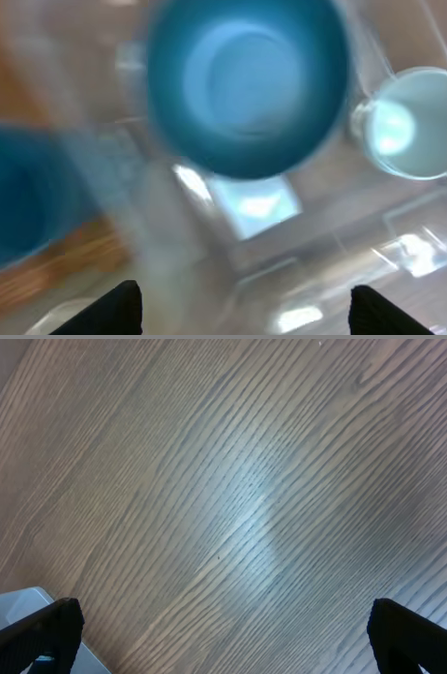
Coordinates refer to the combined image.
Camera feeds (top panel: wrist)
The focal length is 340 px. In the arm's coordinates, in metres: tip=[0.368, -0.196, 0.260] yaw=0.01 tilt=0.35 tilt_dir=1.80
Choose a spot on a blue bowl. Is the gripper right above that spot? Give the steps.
Blue bowl: at (247, 77)
Where the gripper would land: (267, 180)
Error right in the image ≈ -0.019 m
Error up in the image ≈ 0.100 m
Image right, in the arm's axes = (cos(yaw), sin(yaw)) = (cos(0.01), sin(0.01)) = (1.000, 0.010)
Image up, in the arm's axes = (-sin(yaw), cos(yaw)) = (-0.010, 1.000)
Move = error right × image right + error up × image up = -0.019 × (1.000, 0.010) + 0.100 × (-0.010, 1.000) = (-0.020, 0.100) m
Target = tip + move = (0.368, -0.196) + (-0.020, 0.100) = (0.348, -0.096) m
Distance to move = √((-0.020)² + 0.100²) = 0.102 m
Lined up (within 0.02 m)? 0.102 ≥ 0.02, so no
